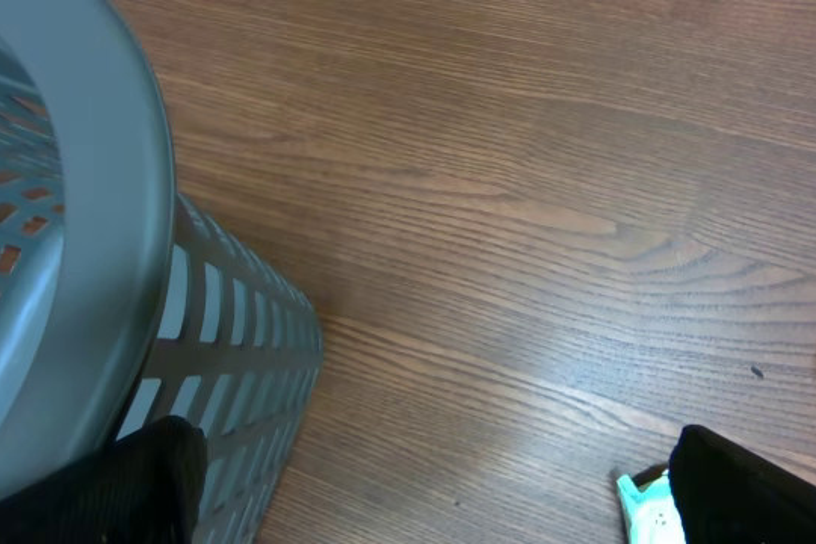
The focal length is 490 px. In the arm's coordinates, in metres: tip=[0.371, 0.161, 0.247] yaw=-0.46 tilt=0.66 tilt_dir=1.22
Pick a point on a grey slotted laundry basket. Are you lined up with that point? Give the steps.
Grey slotted laundry basket: at (115, 301)
Going straight down, the gripper lands at: (461, 395)
Offset right in the picture ≈ -0.049 m
Offset up in the picture ≈ 0.025 m
Picture right, in the arm's axes = (cos(yaw), sin(yaw)) = (cos(-0.46), sin(-0.46)) = (0.896, -0.444)
Picture up, in the arm's axes = (-sin(yaw), cos(yaw)) = (0.444, 0.896)
Move = offset right * picture right + offset up * picture up = -0.049 * (0.896, -0.444) + 0.025 * (0.444, 0.896) = (-0.033, 0.044) m
Target = tip + move = (0.371, 0.161) + (-0.033, 0.044) = (0.338, 0.205) m
Distance to move = sqrt((-0.033)^2 + 0.044^2) = 0.055 m
Lined up (within 0.02 m)? 0.055 >= 0.02, so no
